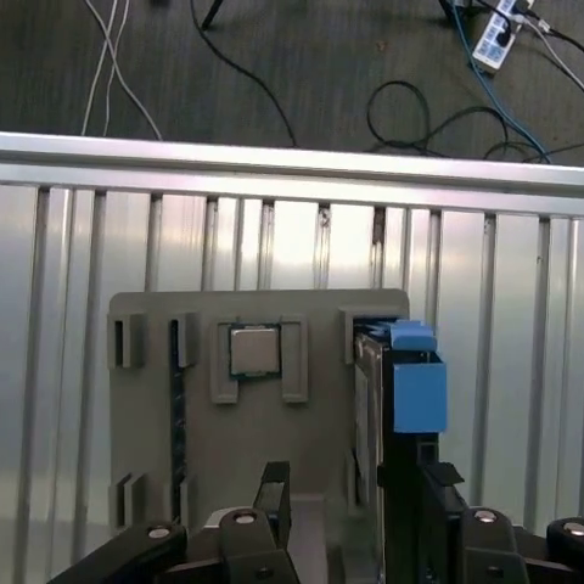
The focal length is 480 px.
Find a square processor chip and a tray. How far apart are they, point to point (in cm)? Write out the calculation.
Square processor chip: pixel (253, 353), depth: about 32.3 cm
Tray: pixel (145, 425), depth: about 33.0 cm
Difference across the image: about 9.1 cm
Depth difference = 33.0 - 32.3 = 0.7 cm
Straight-line distance = sqrt(difference across the image^2 + depth difference^2) = sqrt(9.1^2 + 0.7^2) = 9.1 cm
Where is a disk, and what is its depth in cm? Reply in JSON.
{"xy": [399, 389], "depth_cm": 18.2}
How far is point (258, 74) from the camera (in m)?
1.196
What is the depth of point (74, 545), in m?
0.336
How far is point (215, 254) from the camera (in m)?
0.343
